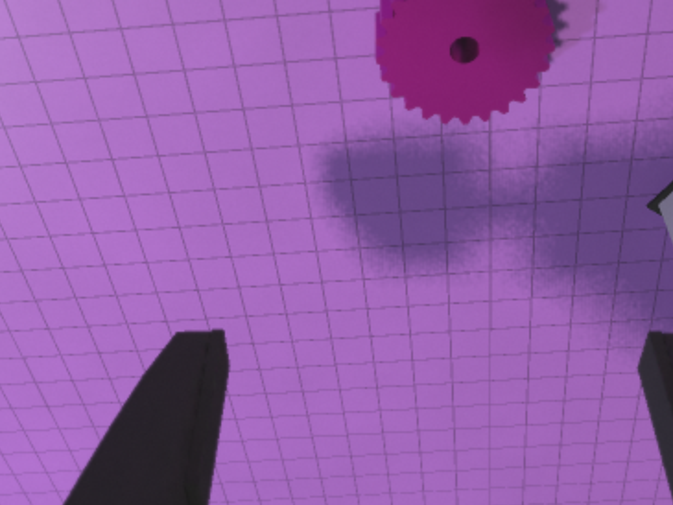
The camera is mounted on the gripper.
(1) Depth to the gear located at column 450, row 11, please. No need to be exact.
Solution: about 165 mm
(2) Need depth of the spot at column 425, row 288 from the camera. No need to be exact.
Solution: about 227 mm
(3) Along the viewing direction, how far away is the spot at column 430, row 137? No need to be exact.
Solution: about 196 mm
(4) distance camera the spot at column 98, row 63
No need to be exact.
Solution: about 186 mm
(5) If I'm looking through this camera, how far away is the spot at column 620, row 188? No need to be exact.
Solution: about 204 mm
